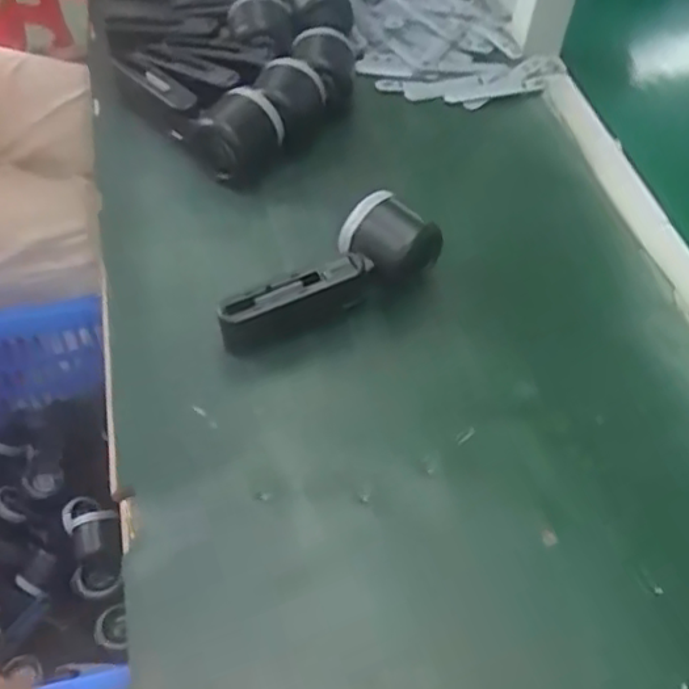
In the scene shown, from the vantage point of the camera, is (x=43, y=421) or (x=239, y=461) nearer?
(x=239, y=461)

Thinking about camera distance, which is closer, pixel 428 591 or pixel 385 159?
pixel 428 591

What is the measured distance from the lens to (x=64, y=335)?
3.172ft

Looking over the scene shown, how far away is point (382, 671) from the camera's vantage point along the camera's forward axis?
39.7 centimetres

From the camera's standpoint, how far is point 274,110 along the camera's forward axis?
2.023 feet

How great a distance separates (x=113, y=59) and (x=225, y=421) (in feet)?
1.150

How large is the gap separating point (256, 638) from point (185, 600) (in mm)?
45

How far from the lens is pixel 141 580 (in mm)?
419

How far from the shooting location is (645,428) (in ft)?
1.602

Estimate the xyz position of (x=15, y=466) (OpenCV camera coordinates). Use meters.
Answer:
(-0.449, 0.166, 1.039)

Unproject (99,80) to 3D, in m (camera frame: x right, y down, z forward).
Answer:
(-0.212, -0.228, 0.663)

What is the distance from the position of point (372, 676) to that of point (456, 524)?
0.100 meters

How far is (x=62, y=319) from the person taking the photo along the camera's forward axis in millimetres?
945

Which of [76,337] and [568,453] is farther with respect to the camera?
[76,337]

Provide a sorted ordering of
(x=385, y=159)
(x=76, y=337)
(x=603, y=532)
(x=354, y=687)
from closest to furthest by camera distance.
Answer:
(x=354, y=687) → (x=603, y=532) → (x=385, y=159) → (x=76, y=337)

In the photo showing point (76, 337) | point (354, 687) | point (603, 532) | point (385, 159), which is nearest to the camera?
point (354, 687)

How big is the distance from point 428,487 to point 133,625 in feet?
0.607

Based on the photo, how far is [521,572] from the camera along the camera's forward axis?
1.413 ft

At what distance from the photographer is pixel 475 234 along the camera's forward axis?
617 mm

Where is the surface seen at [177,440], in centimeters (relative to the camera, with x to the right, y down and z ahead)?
(-10.4, 6.0, 47.5)

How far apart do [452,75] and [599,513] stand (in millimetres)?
451

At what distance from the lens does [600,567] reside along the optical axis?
1.416ft

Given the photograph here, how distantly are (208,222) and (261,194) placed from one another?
49 mm
